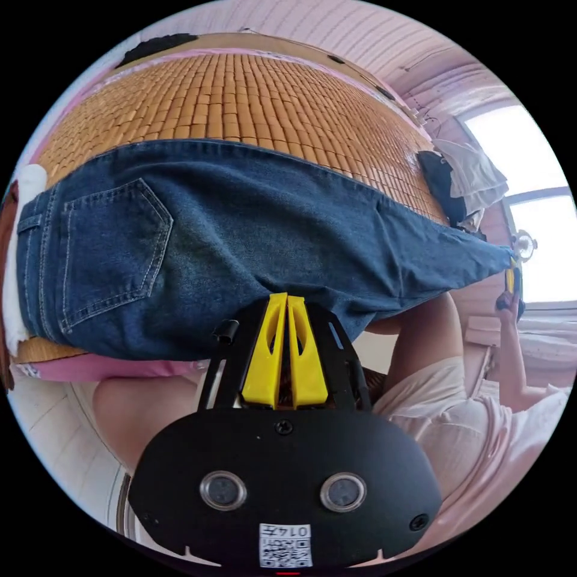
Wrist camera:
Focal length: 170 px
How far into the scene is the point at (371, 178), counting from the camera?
That's 290 millimetres.

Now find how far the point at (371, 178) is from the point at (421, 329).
Around 388 millimetres.

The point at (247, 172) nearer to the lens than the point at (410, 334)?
yes

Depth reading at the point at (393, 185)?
Estimated at 330 millimetres.

